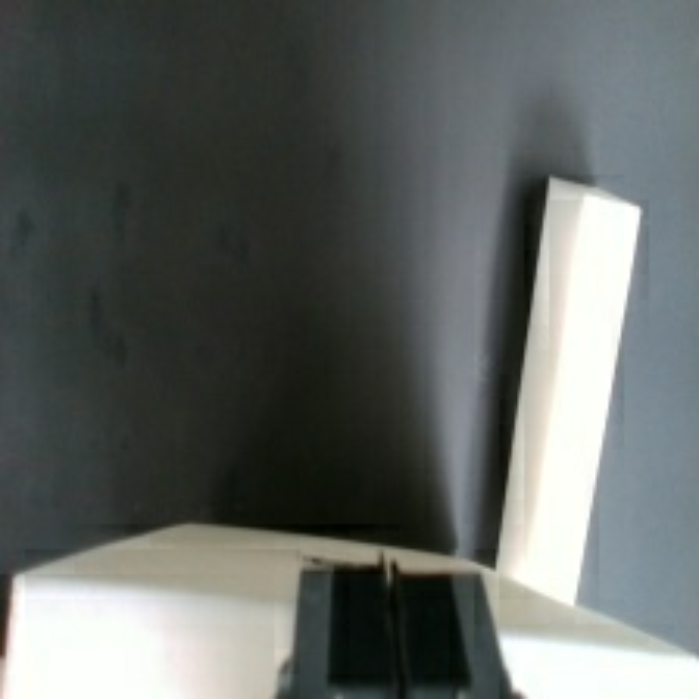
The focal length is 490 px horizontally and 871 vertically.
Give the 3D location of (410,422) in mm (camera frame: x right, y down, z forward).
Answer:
(24, 19, 213)

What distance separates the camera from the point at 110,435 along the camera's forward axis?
0.207m

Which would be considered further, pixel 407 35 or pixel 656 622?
pixel 656 622

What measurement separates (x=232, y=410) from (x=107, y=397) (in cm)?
5.1

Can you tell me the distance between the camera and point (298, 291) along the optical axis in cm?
20.1

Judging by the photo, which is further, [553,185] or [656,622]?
[656,622]

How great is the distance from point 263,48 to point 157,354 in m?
0.082

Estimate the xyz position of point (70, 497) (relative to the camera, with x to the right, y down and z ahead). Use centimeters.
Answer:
(-12.1, 3.7, 21.1)

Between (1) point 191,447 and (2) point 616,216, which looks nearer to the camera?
(2) point 616,216

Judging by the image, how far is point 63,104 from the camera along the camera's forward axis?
184 millimetres

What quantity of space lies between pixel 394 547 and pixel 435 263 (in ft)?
0.244

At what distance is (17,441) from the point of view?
0.206 m

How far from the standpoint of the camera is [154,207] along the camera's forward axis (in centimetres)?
19.3

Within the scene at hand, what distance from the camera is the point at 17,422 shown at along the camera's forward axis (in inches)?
8.06

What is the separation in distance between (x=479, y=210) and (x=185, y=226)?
0.384 ft

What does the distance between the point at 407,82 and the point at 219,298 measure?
0.088m

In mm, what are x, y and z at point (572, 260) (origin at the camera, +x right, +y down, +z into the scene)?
(78, -17, 178)

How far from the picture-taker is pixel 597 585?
0.759 feet

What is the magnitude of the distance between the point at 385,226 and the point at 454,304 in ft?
0.113

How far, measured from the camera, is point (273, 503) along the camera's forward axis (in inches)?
8.51

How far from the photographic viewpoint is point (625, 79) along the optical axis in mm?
194
